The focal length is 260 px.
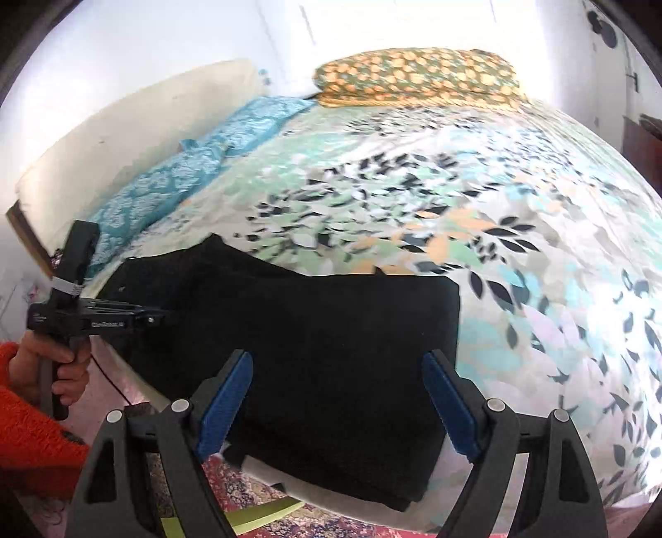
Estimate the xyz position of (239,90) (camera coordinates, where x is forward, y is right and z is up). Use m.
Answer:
(1.160, -0.593, 1.207)

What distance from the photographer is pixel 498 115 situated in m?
0.603

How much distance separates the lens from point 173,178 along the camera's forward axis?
2.348 feet

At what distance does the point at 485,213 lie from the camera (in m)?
0.307

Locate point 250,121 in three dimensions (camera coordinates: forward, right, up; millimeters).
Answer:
(949, -386, 746)

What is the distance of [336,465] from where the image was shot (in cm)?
13.9

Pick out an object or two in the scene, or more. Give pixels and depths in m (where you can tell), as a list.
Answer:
- bed [538, 232]: 0.255 m
- orange sleeve [29, 435]
- orange-green pillow [418, 75]: 0.705 m

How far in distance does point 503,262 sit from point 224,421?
0.955 ft

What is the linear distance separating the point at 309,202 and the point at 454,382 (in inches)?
16.75

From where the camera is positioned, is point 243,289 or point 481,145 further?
point 481,145

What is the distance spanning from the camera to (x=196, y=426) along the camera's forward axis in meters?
0.063

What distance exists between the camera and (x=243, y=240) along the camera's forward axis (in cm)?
41.3

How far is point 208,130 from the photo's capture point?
1.048 m

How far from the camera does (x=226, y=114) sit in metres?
1.129

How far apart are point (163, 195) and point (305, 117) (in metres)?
0.789

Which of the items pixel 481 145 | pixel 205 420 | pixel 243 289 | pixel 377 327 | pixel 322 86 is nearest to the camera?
pixel 205 420

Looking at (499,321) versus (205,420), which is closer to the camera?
(205,420)

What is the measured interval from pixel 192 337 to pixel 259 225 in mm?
250
